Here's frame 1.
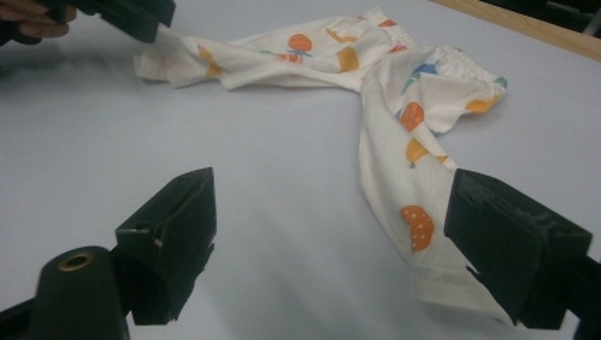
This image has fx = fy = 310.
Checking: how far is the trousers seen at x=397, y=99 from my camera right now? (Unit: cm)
25.2

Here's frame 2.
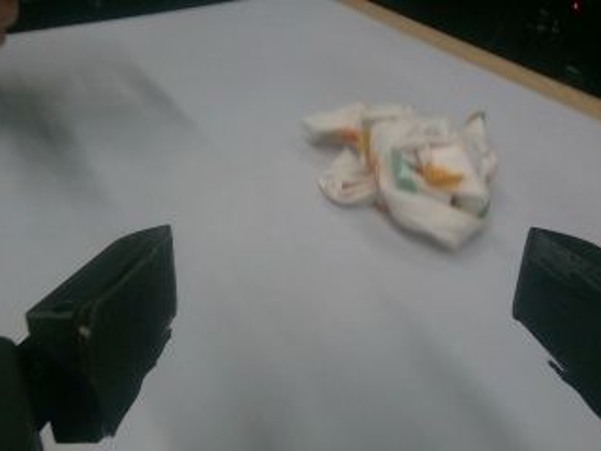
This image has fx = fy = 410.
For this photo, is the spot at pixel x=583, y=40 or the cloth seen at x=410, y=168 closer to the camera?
cloth seen at x=410, y=168

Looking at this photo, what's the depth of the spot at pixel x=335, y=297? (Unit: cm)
22.3

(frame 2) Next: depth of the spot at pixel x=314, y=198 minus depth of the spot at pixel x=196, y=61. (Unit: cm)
-14.8

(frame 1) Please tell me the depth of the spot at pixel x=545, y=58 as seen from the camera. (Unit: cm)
30.5

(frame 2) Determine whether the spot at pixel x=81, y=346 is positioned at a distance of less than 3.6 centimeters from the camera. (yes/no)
No.

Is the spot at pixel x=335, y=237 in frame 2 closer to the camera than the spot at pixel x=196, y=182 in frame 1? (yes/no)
No.

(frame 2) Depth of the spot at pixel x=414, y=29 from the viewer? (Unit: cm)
56.3

